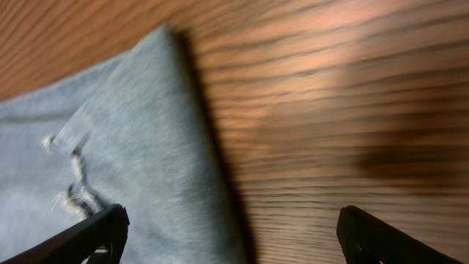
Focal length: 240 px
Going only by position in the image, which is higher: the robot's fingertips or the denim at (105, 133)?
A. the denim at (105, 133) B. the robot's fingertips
A
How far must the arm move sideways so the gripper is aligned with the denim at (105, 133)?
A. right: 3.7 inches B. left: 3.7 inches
B
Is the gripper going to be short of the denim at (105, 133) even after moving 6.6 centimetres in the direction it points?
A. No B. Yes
B
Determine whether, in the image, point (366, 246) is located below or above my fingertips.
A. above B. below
B
